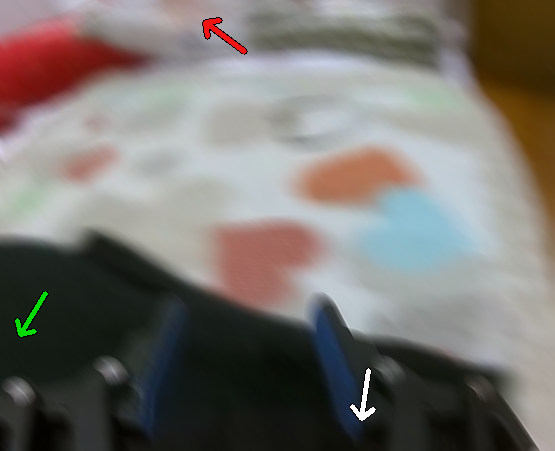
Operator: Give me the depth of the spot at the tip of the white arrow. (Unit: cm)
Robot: ~6.5cm
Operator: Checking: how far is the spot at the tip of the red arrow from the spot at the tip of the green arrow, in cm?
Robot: ~72.0cm
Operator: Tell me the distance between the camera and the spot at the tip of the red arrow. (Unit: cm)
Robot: ~63.1cm
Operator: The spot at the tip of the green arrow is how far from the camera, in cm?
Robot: ~17.5cm
